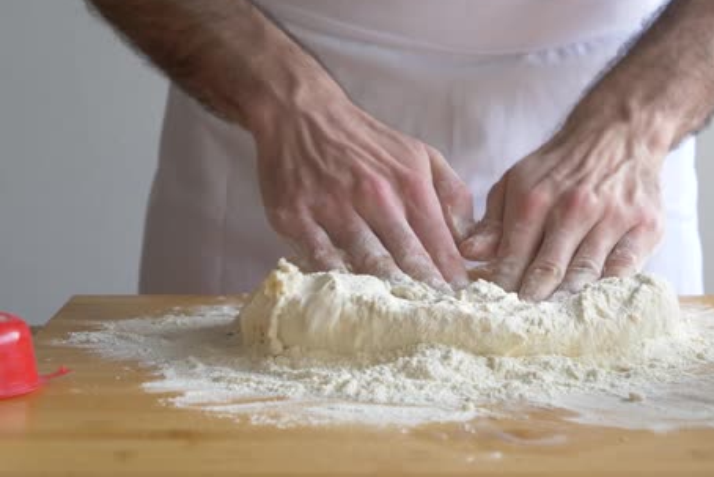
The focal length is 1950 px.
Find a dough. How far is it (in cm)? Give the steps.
Pixel: (450, 317)
Endpoints: (239, 317), (680, 320)
Span in pixels = sqrt((680 - 239)^2 + (320 - 317)^2) = 441 px
Real span: about 30.0 cm
Distance = focal length * real span / span in pixels = 1950 * 30.0 / 441 = 132.7 cm
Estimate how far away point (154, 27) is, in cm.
157.0
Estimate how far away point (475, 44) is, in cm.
170.5
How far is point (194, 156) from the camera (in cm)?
173.2
